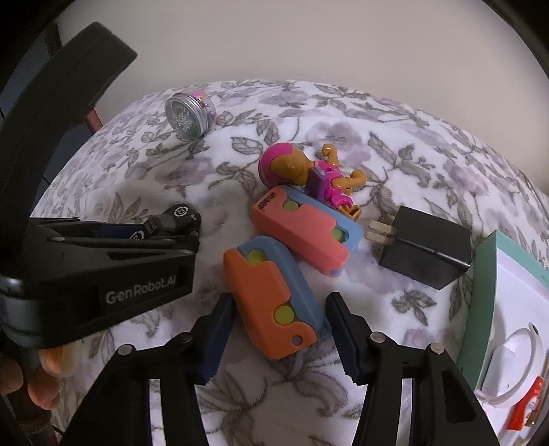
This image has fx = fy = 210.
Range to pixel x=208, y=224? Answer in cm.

16.2 cm

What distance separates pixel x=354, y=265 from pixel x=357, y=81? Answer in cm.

33.0 cm

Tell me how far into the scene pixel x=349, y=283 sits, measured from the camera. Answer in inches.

5.0 in

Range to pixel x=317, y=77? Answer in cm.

29.5 cm

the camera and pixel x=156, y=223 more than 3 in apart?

yes

